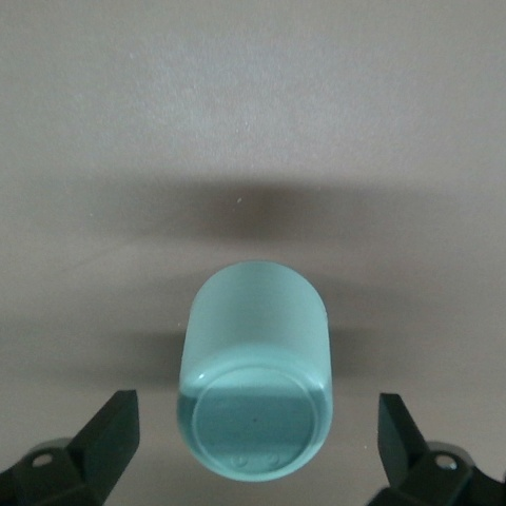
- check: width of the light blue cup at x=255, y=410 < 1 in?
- no
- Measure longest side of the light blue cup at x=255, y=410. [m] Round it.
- Somewhere around 0.10 m.
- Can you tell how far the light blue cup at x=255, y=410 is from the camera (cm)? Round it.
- About 14 cm.
